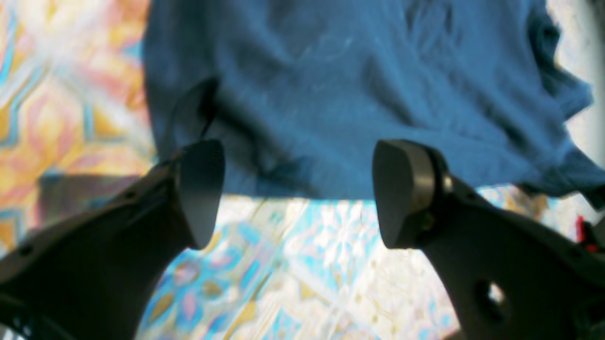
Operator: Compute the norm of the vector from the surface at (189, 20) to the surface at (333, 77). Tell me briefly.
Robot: Just about 106 mm.
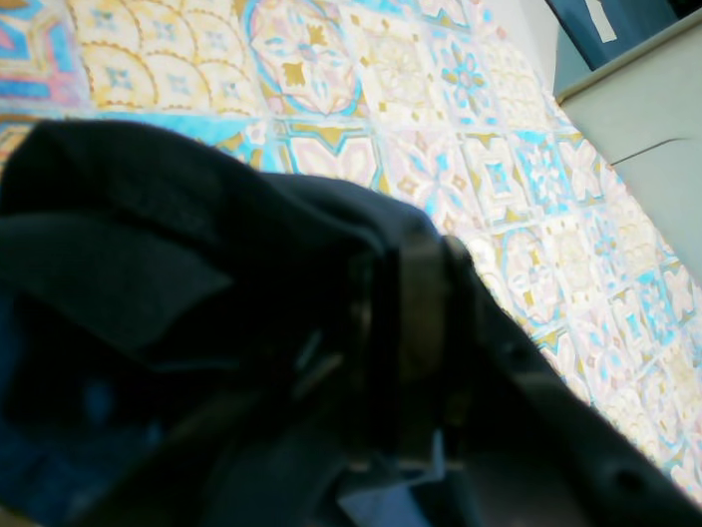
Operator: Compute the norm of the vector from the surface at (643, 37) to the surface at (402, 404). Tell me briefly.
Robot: Just about 1008 mm.
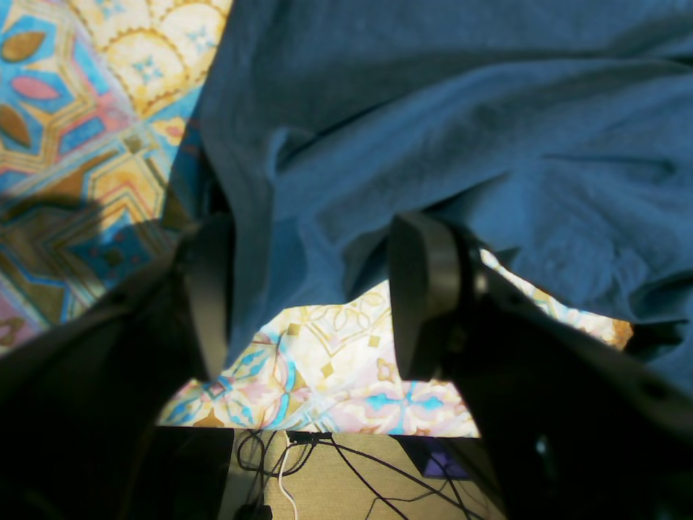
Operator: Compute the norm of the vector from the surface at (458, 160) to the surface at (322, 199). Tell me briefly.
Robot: Just about 70 mm.
